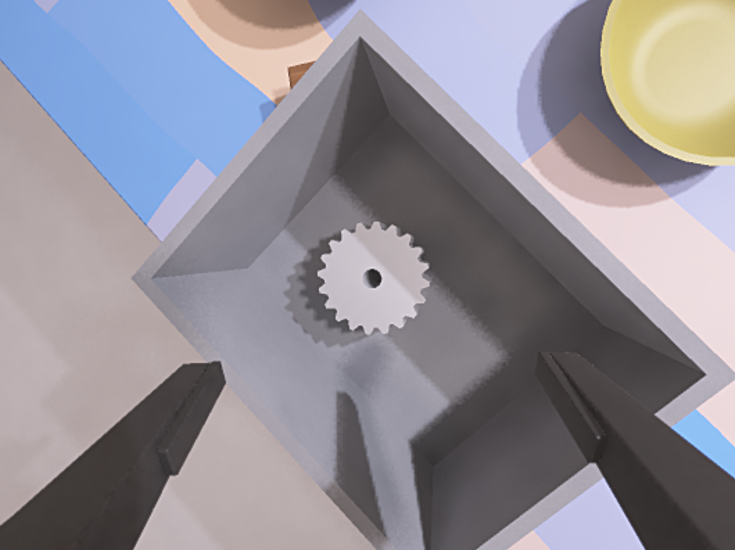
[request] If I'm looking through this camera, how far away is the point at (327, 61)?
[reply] 12 centimeters
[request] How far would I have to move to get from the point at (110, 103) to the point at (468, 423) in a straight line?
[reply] 26 centimeters
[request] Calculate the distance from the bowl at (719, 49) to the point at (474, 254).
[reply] 13 centimeters
